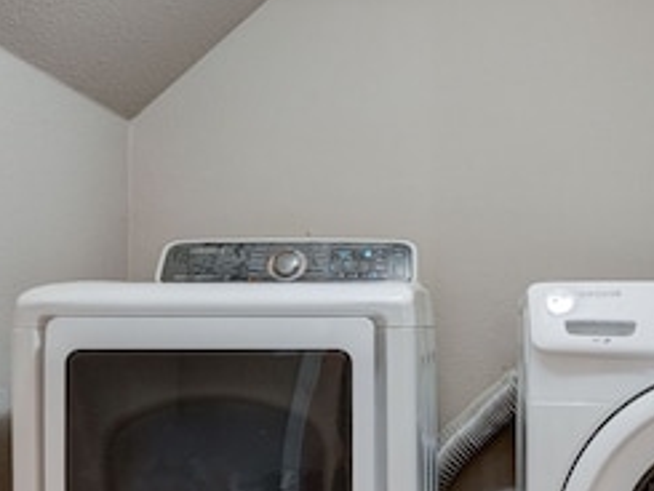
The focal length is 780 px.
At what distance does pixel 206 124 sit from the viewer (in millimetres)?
2145

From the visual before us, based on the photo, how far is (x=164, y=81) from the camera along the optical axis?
213 centimetres

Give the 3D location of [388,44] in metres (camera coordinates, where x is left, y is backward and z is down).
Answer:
(-0.17, -2.08, -0.50)

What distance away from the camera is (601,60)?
197 centimetres

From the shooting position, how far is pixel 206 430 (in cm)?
124

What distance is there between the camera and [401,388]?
1.16 metres

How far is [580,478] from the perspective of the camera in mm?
1052

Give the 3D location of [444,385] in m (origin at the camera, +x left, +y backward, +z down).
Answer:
(-0.30, -1.94, 0.36)

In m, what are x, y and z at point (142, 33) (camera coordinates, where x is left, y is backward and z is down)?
(0.37, -1.90, -0.44)

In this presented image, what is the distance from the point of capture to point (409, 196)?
6.61 ft

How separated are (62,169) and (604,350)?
1.20 m

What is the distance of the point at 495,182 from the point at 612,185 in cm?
30

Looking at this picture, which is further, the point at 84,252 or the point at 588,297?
the point at 84,252

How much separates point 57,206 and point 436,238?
0.83 m

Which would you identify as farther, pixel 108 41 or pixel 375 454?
pixel 108 41

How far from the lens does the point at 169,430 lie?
49.1 inches

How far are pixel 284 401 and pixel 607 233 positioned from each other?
3.54 ft

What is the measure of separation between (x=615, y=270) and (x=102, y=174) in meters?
1.25

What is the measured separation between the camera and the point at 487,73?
202 centimetres

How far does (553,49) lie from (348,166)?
1.98 feet
